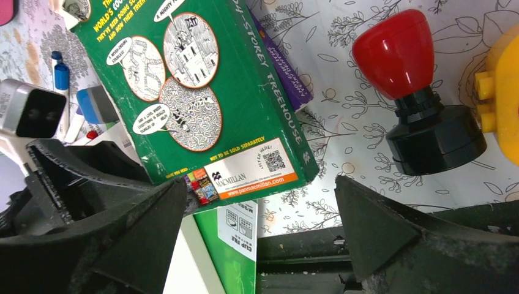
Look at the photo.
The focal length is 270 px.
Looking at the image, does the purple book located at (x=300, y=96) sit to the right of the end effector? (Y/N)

Y

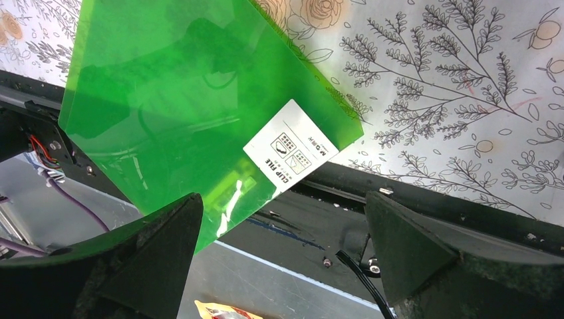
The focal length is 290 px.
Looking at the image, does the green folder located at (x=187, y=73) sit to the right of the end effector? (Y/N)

N

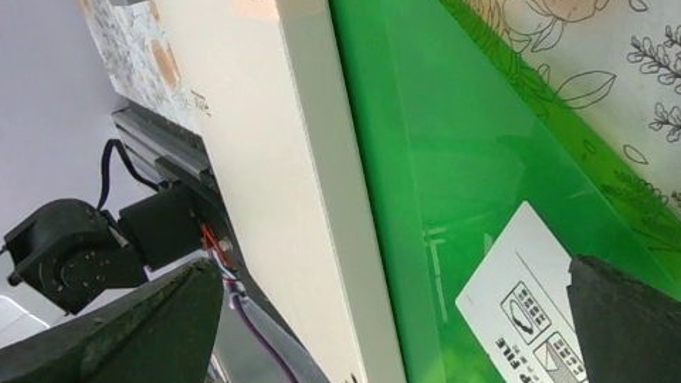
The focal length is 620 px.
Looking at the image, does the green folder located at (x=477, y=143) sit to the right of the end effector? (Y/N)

Y

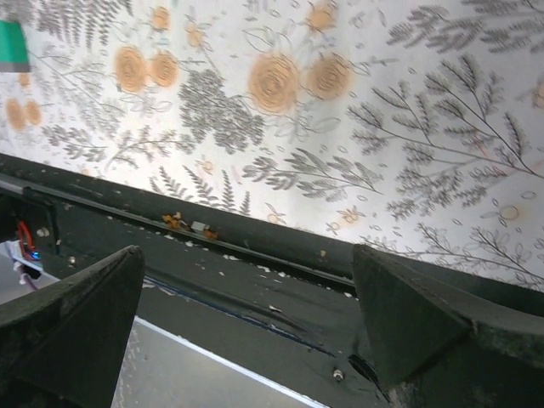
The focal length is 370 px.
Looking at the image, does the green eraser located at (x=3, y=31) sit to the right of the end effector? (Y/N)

N

